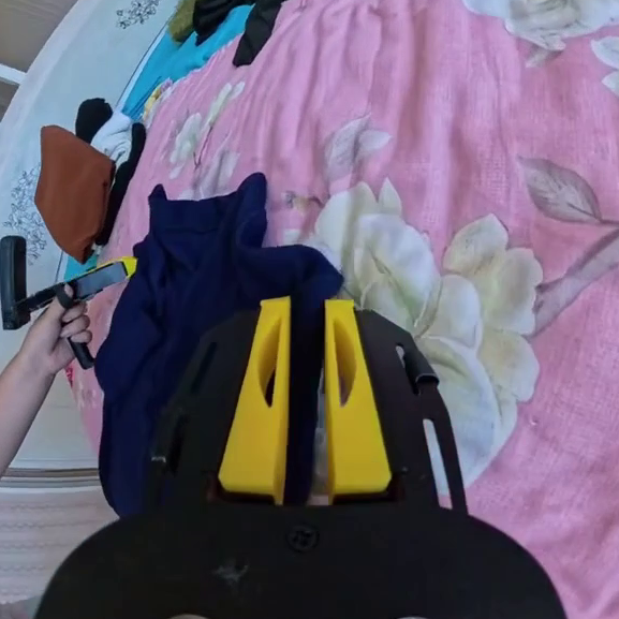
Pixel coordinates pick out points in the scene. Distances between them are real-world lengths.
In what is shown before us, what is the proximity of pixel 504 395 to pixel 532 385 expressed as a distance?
0.011m

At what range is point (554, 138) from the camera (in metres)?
0.081

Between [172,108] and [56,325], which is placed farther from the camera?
[172,108]

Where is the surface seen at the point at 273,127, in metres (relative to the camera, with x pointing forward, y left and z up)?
(0.196, 0.027, 0.134)

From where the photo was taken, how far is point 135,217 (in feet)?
1.262

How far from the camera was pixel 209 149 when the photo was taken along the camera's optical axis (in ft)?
0.884

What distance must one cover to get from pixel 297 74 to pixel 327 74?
0.111 ft

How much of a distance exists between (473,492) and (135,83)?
1366mm

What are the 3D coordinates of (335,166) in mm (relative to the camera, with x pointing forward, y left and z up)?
(154, -14, 79)

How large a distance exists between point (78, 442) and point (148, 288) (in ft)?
5.004

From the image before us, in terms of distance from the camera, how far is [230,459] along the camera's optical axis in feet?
0.207

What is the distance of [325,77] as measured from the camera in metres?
0.167

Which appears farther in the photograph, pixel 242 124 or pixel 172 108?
pixel 172 108

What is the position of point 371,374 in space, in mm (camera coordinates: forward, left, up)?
(84, -18, -19)

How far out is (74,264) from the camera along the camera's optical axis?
756 millimetres

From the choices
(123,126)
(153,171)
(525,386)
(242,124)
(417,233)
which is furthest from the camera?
(123,126)

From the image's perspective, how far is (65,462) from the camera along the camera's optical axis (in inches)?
44.57

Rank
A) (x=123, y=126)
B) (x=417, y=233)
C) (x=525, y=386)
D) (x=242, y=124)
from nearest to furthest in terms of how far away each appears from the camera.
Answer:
(x=525, y=386), (x=417, y=233), (x=242, y=124), (x=123, y=126)

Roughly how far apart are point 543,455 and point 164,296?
0.924 ft

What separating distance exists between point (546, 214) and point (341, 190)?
0.326 feet

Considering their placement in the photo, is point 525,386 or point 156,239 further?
point 156,239

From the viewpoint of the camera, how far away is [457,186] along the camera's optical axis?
11.2cm

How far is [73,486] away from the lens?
1.131 metres
